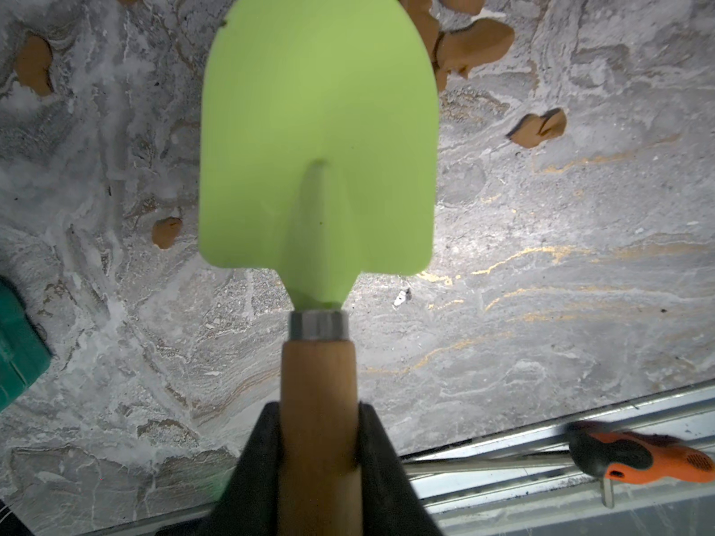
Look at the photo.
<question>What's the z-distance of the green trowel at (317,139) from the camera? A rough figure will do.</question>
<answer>About 4 in</answer>
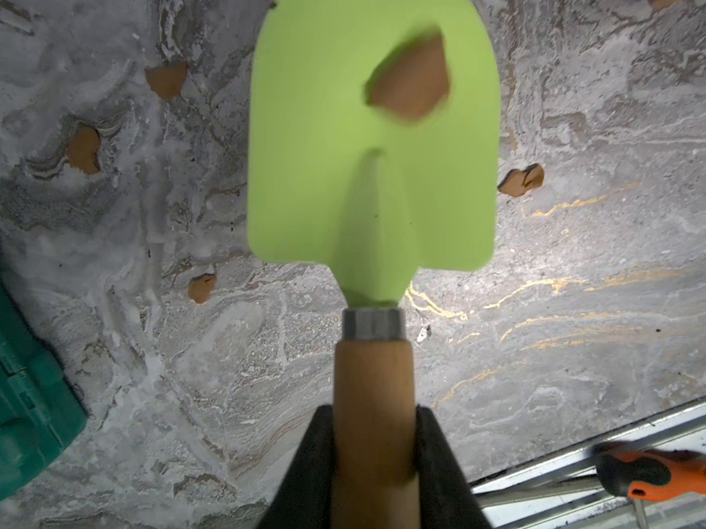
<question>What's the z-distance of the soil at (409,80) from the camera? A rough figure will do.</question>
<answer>About 3 in</answer>
